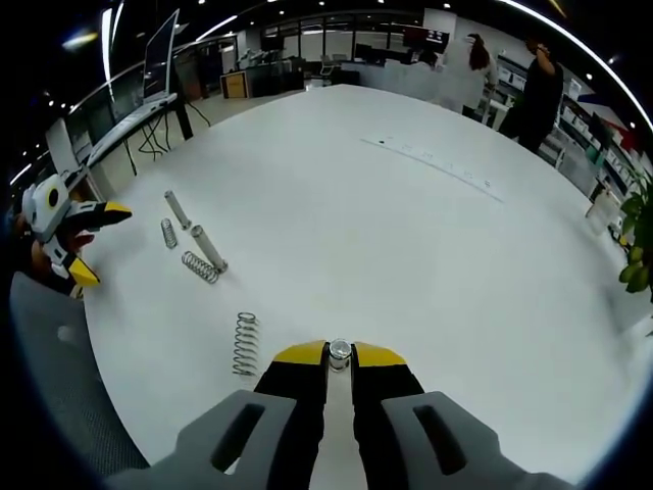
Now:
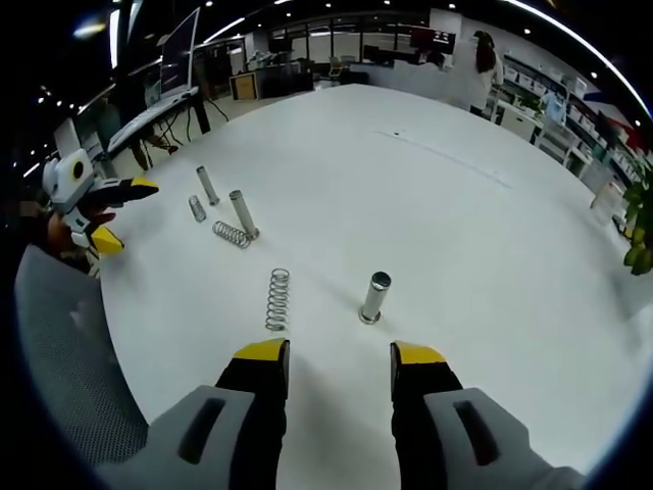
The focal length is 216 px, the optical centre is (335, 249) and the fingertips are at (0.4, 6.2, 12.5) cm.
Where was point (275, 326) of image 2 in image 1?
[243, 371]
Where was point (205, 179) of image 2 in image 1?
[175, 203]
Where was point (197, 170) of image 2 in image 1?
[165, 195]
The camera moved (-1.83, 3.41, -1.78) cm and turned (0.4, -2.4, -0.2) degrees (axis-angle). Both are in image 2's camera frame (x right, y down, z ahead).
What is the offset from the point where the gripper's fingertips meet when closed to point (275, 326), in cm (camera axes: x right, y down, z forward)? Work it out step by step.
In image 1: (243, 371)
Lens distortion: too large to triangulate
Estimated depth ≈ 16.0 cm
Right of the camera ≈ -4.8 cm
Down from the camera ≈ 6.2 cm
Offset = (right, down, depth) − fingertips = (-4.8, 6.2, 16.0) − (0.4, 6.2, 12.5) = (-5.2, 0.0, 3.5) cm
Between the fingers? no
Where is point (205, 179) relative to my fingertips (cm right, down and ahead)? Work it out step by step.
In image 1: (175, 203)
Lens distortion: too large to triangulate
Estimated depth ≈ 22.8 cm
Right of the camera ≈ -16.5 cm
Down from the camera ≈ -8.9 cm
Offset = (right, down, depth) − fingertips = (-16.5, -8.9, 22.8) − (0.4, 6.2, 12.5) = (-16.9, -15.1, 10.3) cm
Between the fingers? no
